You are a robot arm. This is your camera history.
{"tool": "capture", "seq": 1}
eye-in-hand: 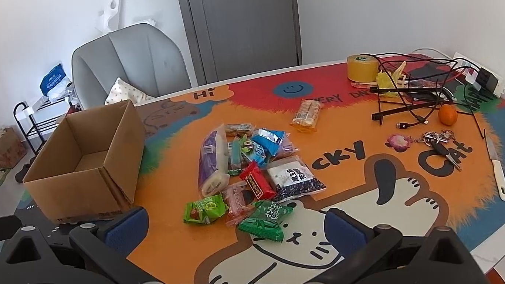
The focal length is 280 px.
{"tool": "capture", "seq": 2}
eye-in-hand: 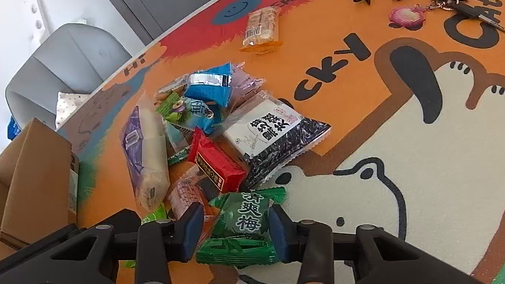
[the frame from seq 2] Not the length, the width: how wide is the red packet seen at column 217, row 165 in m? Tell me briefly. 0.024m
